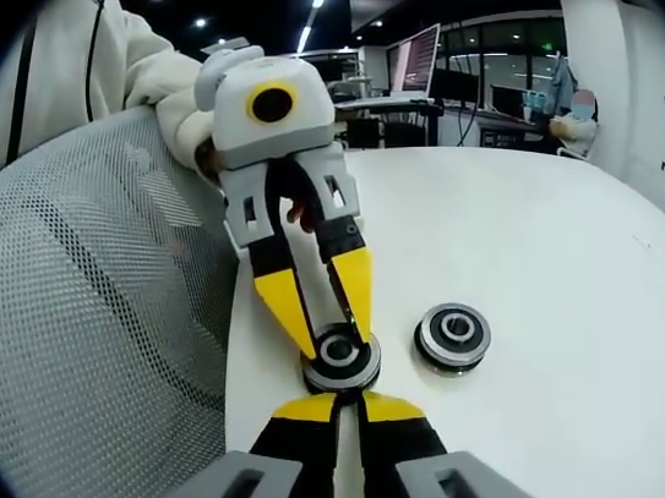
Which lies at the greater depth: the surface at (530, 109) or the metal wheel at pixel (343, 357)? the surface at (530, 109)
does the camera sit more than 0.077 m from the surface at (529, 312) yes
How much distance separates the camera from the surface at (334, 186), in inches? 6.1 in
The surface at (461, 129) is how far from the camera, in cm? 172.6 cm
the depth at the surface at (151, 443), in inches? 3.4 in
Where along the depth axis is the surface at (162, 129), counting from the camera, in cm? 21.5 cm
